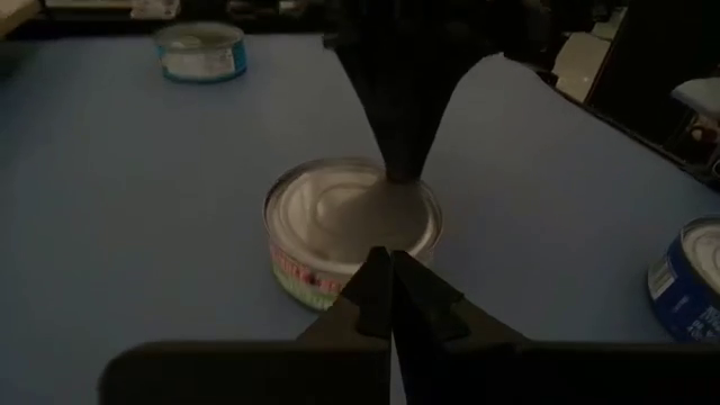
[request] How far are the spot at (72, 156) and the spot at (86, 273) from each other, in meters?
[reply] approx. 0.115 meters
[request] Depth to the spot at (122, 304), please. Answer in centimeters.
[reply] approx. 16.3 centimeters
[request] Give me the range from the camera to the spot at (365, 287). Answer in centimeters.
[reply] approx. 7.9 centimeters
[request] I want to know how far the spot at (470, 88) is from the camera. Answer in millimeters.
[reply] approx. 385 millimeters
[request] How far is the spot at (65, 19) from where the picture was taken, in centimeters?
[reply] approx. 41.1 centimeters
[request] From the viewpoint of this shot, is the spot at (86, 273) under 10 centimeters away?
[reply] no
